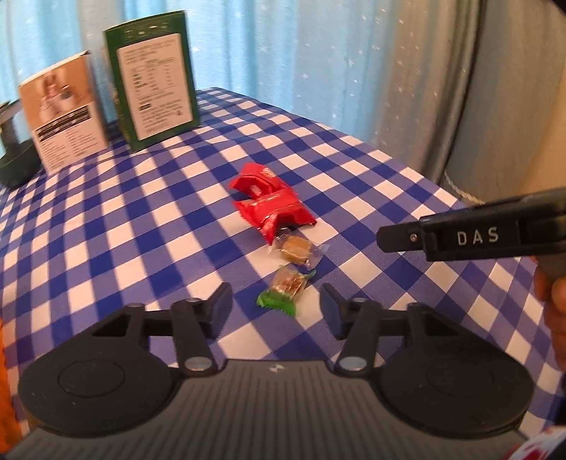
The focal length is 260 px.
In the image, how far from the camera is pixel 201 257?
0.222 m

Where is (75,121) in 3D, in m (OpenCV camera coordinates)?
(-0.341, -0.174, 0.327)

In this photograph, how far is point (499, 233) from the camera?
83 millimetres

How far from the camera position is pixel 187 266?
21.5 cm

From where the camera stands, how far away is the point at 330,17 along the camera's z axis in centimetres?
58.9

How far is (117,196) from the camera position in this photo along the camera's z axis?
0.930 feet

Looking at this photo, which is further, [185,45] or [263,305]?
[185,45]

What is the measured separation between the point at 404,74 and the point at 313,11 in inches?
19.08

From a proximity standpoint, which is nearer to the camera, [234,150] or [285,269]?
[285,269]

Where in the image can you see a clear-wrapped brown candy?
(296, 248)

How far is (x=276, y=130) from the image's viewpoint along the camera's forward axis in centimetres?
38.9

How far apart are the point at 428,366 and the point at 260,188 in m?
0.229

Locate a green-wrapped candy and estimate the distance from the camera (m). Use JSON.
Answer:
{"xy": [285, 292], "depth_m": 0.183}

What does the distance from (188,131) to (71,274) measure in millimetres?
292

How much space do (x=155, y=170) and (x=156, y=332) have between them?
0.937ft

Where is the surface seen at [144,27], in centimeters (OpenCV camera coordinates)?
(-18.3, -27.2, 25.7)

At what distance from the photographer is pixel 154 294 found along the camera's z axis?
0.632 ft

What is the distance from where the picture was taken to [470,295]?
18.1 centimetres

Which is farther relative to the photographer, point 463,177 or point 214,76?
point 463,177
